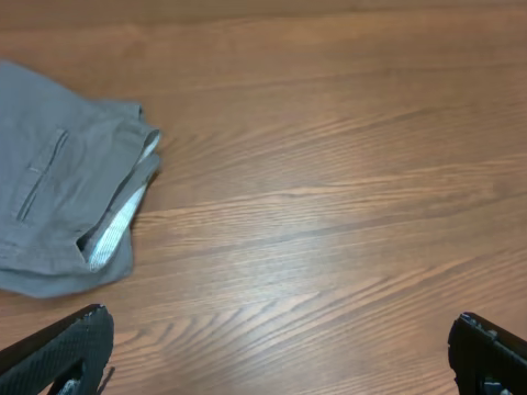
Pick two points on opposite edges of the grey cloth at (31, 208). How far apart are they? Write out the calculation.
Actual span: about 27.5 cm
Edge pixels: (10, 290), (63, 87)
Apparent span = sqrt((63 - 10)^2 + (290 - 87)^2) = 210 px
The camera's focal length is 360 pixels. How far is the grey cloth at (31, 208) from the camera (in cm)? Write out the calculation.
Distance = focal length * actual span / apparent span = 360 * 27.5 / 210 = 47.1 cm
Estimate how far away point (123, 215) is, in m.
0.462
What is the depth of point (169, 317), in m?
0.478
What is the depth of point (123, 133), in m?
0.477
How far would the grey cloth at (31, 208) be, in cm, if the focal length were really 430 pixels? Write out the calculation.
Distance = focal length * actual span / apparent span = 430 * 27.5 / 210 = 56.3 cm
